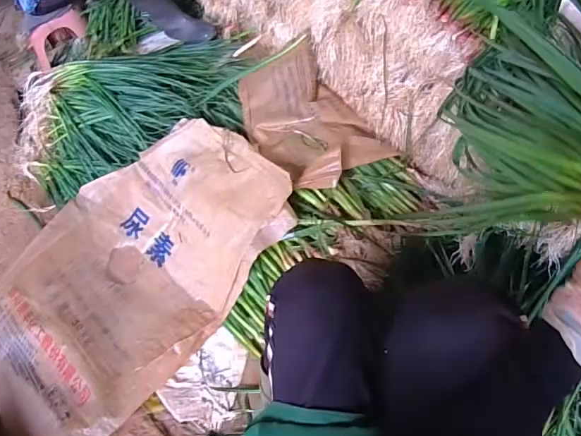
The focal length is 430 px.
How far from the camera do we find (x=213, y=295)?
900mm

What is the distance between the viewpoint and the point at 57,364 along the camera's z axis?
811mm

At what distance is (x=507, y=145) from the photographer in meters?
0.454

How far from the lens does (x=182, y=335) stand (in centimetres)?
87.0

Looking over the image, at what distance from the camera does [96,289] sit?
95.0 cm

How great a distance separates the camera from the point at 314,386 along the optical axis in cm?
42.1

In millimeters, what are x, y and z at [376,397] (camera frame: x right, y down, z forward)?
(86, 194, 432)

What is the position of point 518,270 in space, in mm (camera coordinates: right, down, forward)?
(363, 84, 622)

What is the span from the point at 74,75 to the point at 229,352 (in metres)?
0.900

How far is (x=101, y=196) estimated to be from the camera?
3.528 feet

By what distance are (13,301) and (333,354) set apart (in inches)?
34.57

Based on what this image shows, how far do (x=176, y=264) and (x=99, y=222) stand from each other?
26.8 cm

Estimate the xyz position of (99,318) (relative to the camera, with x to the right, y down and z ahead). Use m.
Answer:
(-0.449, 0.215, 0.909)

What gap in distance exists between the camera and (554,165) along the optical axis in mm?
368

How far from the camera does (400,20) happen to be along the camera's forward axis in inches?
26.76
